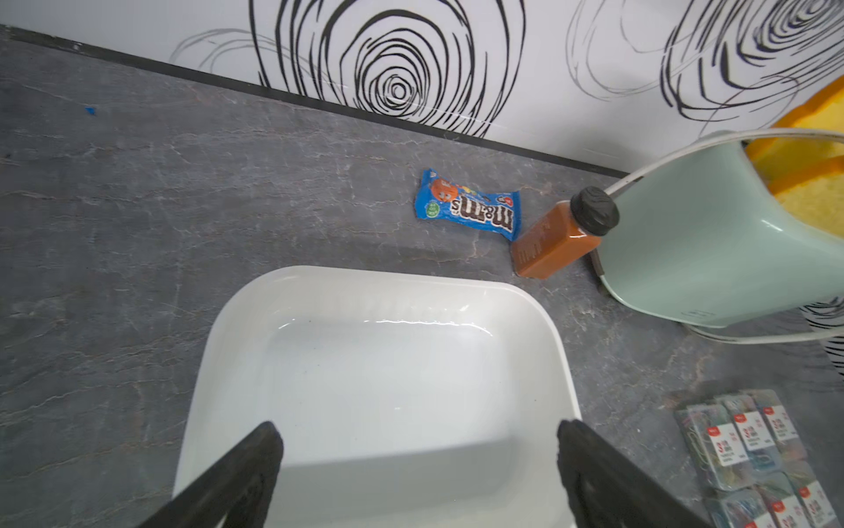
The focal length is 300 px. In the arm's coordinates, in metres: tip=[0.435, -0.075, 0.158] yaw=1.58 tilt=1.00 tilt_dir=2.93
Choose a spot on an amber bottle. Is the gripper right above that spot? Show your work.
Amber bottle: at (567, 233)
Where the gripper would land: (354, 436)
Error right in the picture ≈ 0.167 m
Error up in the picture ≈ 0.153 m
Picture right, in the arm's axes = (cos(yaw), sin(yaw)) = (cos(1.58), sin(1.58)) = (-0.009, 1.000)
Picture up, in the arm's axes = (-sin(yaw), cos(yaw)) = (-1.000, -0.009)
Move = error right × picture right + error up × picture up = 0.167 × (-0.009, 1.000) + 0.153 × (-1.000, -0.009) = (-0.155, 0.166) m
New position = tip + move = (0.435, -0.075) + (-0.155, 0.166) = (0.280, 0.091) m
Distance to move = √((-0.155)² + 0.166²) = 0.227 m
Lined up (within 0.02 m)? 0.227 ≥ 0.02, so no
